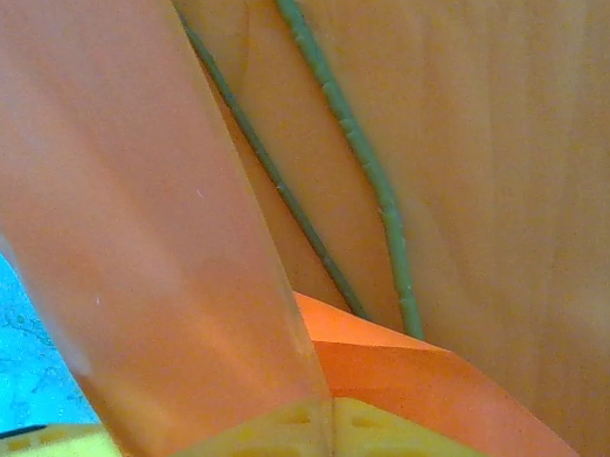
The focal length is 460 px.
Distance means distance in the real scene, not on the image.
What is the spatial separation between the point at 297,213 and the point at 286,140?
21 millimetres

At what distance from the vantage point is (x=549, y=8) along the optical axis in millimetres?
97

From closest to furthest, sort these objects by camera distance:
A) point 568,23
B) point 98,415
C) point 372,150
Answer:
point 568,23
point 372,150
point 98,415

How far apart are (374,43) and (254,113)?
40 mm

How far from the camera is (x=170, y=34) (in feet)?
0.450

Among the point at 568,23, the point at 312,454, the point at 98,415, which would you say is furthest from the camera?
the point at 98,415

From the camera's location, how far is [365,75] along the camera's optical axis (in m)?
0.119

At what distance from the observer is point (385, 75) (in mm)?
117

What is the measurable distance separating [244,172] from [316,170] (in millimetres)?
21

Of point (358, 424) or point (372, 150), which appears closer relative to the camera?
point (358, 424)

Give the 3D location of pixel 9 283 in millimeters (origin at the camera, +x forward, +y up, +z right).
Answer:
(220, -26, -138)

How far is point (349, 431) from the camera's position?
0.241ft

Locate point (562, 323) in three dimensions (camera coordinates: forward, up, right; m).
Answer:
(0.110, -0.024, 0.064)

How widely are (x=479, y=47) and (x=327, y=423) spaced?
0.088m

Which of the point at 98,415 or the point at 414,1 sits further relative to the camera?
the point at 98,415

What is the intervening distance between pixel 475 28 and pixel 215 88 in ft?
0.247

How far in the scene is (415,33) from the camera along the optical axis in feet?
0.364

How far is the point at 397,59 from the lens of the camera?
114 mm

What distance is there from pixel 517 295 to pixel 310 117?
0.238 ft

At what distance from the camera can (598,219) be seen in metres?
0.101

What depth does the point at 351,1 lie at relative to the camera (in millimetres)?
116

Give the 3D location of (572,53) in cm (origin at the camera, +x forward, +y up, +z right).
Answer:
(9.7, 3.8, 5.8)

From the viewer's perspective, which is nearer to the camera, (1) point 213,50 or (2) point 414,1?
(2) point 414,1
